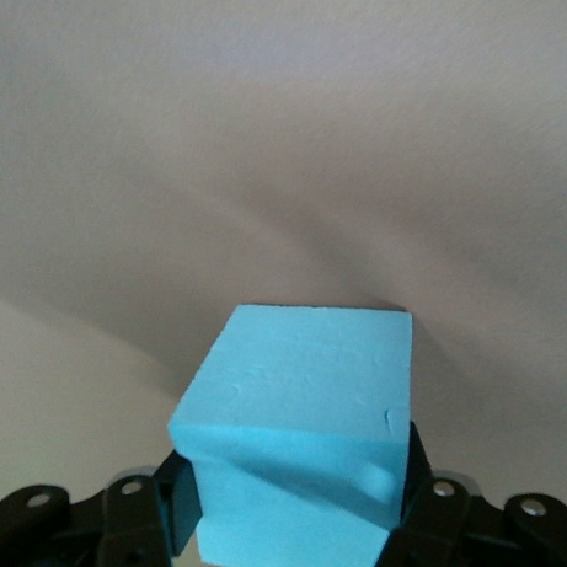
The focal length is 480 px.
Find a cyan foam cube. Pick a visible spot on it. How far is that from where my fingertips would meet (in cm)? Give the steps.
Where the fingertips would meet: at (304, 457), depth ≈ 16.4 cm
Cyan foam cube: at (290, 420), depth ≈ 12.2 cm
Ahead = object depth - fingertip depth = 12.2 - 16.4 = -4.2 cm
Right of the fingertips ≈ -0.1 cm
Down from the fingertips ≈ -2.6 cm
Distance = √(ahead² + right² + down²) = √((-4.2)² + (-0.1)² + (-2.6)²) = 4.9 cm
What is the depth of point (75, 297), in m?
0.180
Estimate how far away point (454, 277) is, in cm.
15.3
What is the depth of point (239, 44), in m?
0.131
